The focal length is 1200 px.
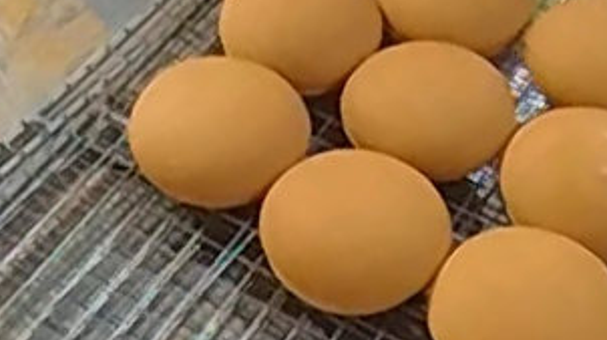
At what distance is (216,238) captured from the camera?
0.66m

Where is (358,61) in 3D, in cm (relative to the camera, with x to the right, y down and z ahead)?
(3.3, -6.6, 72.5)

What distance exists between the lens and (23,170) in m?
0.69

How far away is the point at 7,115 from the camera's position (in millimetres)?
737

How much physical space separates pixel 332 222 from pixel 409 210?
0.04 meters

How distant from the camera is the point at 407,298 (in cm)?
63.0

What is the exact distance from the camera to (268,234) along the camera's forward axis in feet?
2.11

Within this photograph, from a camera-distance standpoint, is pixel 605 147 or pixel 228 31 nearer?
pixel 605 147

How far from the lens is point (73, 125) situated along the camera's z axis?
71.4 centimetres

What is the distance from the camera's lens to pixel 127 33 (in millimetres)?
778

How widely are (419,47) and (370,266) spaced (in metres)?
0.15

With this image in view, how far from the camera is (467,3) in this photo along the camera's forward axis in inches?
30.02

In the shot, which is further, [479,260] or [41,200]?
[41,200]

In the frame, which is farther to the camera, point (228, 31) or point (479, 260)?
point (228, 31)

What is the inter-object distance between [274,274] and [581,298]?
0.16 m

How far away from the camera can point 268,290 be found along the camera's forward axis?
64.2 centimetres

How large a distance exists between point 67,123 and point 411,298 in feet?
0.78

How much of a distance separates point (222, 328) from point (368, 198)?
105mm

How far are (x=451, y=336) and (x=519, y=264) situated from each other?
0.05 metres

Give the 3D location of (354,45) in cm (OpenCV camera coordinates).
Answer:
(3.1, -7.6, 73.0)

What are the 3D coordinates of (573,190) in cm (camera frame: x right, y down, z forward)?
(14.5, 1.1, 64.5)
